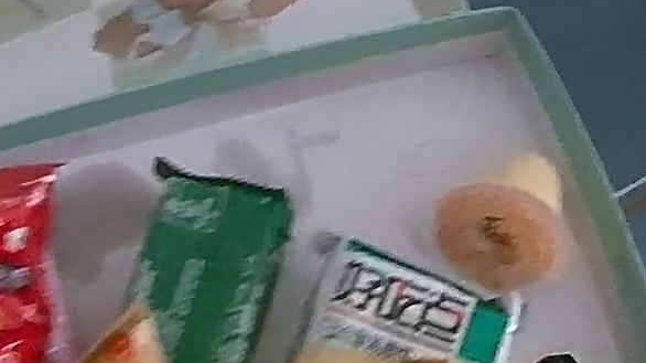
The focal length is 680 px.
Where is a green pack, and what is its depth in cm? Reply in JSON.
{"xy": [214, 275], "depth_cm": 21.3}
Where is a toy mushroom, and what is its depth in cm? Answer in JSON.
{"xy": [497, 230], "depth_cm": 20.3}
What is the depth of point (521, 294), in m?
0.220
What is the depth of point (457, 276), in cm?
22.6
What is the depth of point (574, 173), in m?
0.221
